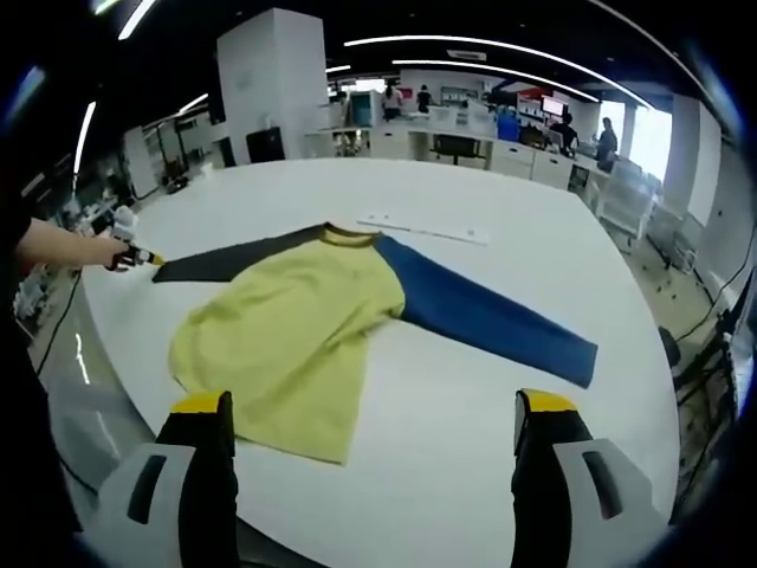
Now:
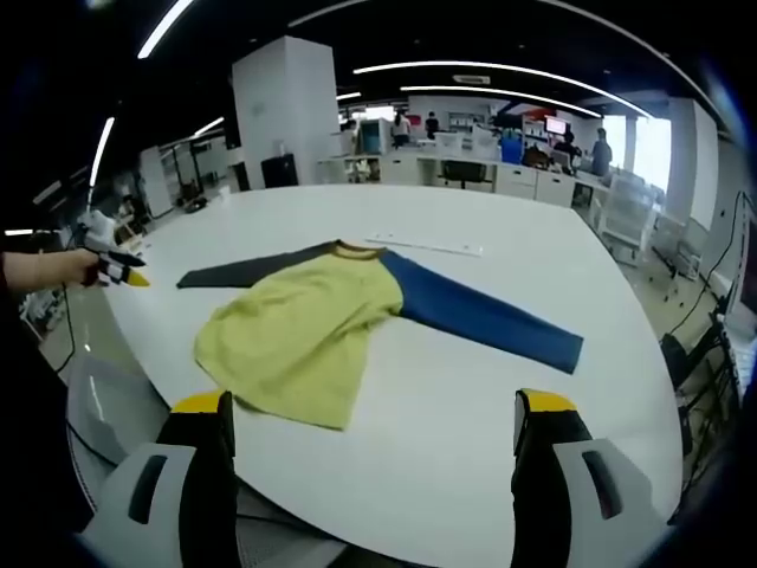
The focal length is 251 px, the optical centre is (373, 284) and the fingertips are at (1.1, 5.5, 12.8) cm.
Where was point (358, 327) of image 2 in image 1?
[354, 334]
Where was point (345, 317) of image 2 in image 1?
[340, 322]
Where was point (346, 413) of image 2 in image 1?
[345, 444]
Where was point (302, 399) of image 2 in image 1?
[294, 426]
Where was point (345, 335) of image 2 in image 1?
[340, 345]
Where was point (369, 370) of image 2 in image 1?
[368, 389]
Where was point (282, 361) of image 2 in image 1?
[268, 377]
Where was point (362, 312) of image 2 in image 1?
[358, 316]
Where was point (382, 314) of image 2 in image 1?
[381, 317]
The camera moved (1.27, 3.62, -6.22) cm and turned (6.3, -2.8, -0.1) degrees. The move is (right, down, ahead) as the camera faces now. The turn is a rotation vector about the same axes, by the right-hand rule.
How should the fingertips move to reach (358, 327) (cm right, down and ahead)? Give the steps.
In image 1: (354, 334)
Lens distortion: small
Without the rotation = (354, 334) rotated by (-6.3, 2.8, 0.1) degrees = (366, 363)
Parallax in y = 363 - 327 = 36 px
Pixels from centre = 363 - 284 = 79 px
Depth = (focal length * move down - pixels from centre * move ahead) / parallax = (251 * 3.62 - 79 * (-6.22)) / 36 = (908.62 - (-491.38)) / 36 = 1400 / 36 = 38.9 cm
Right of the camera = (x - centre x) * depth / focal length = (358 - 373) * 38.9 / 251 = -2.3 cm
Down from the camera = (y - centre y) * depth / focal length = (327 - 284) * 38.9 / 251 = 6.7 cm
From the fingertips = (right, down, depth) - fingertips = (-2.3, 6.7, 38.9) - (1.1, 5.5, 12.8) = (-3.4, 1.2, 26.1) cm
Would closing now pinch that exact spot? no
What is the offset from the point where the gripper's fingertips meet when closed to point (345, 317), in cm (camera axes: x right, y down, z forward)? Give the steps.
In image 1: (340, 322)
Lens distortion: small
Without the rotation = (340, 322) rotated by (-6.3, 2.8, 0.1) degrees = (352, 351)
Parallax in y = 351 - 317 = 34 px
Pixels from centre = 351 - 284 = 67 px
Depth = (focal length * move down - pixels from centre * move ahead) / parallax = (251 * 3.62 - 67 * (-6.22)) / 34 = (908.62 - (-416.74)) / 34 = 1325.36 / 34 = 39.0 cm
Right of the camera = (x - centre x) * depth / focal length = (345 - 373) * 39.0 / 251 = -4.4 cm
Down from the camera = (y - centre y) * depth / focal length = (317 - 284) * 39.0 / 251 = 5.1 cm
From the fingertips = (right, down, depth) - fingertips = (-4.4, 5.1, 39.0) - (1.1, 5.5, 12.8) = (-5.5, -0.4, 26.2) cm
Would closing now pinch that exact spot? no
